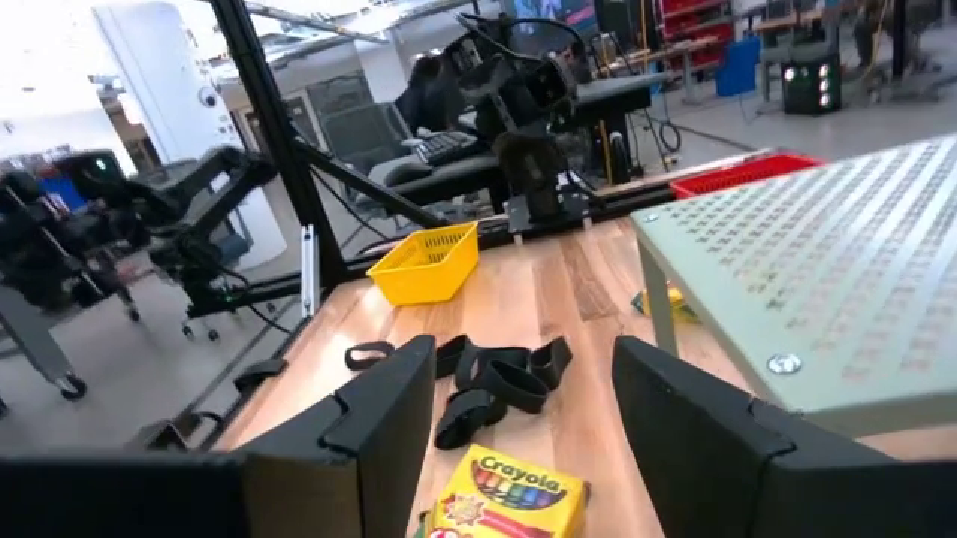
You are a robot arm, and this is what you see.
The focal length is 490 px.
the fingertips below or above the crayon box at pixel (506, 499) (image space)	above
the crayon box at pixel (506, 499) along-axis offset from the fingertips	0.110 meters
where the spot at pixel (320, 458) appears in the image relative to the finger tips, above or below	below
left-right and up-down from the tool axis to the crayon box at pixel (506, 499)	0.004 meters to the right and 0.155 meters down
